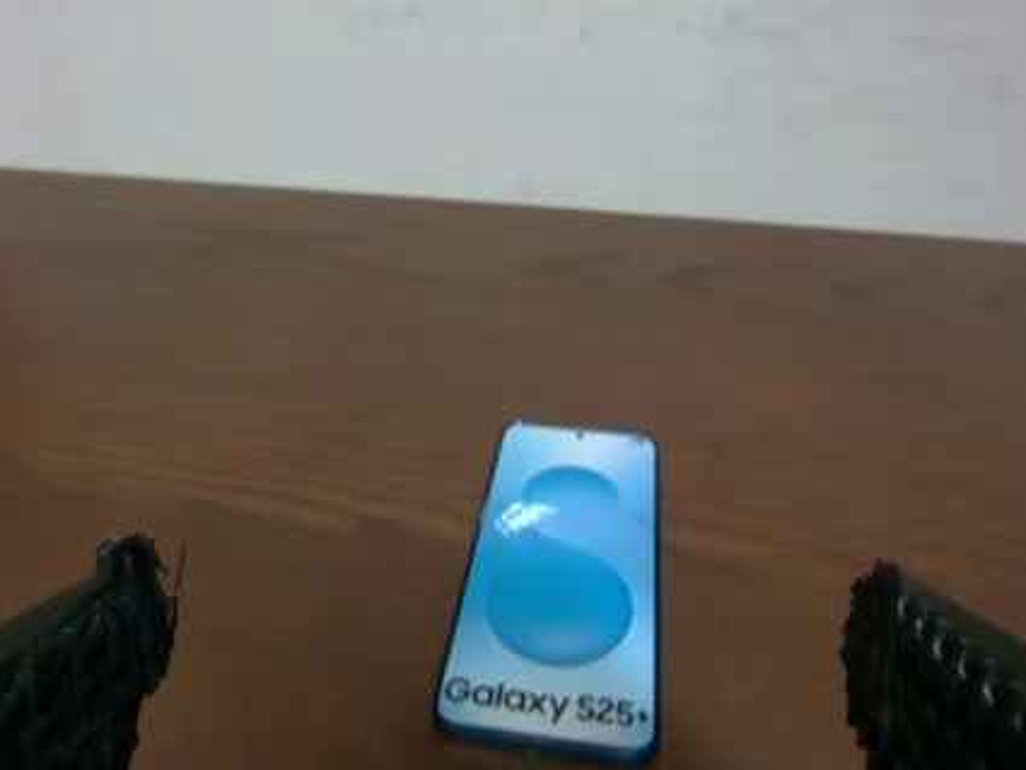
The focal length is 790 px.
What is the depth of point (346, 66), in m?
0.57
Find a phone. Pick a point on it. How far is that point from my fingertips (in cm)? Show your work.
Where the fingertips would meet: pixel (500, 614), depth ≈ 9.5 cm
Phone: pixel (546, 681), depth ≈ 26.3 cm
Forward = object depth - fingertip depth = 26.3 - 9.5 = 16.8 cm
Right of the fingertips ≈ 1.4 cm
Down from the fingertips ≈ 8.2 cm
Distance = √(forward² + right² + down²) = √(16.8² + 1.4² + 8.2²) = 18.7 cm
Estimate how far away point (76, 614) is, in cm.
8.5
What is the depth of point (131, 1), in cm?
56.7
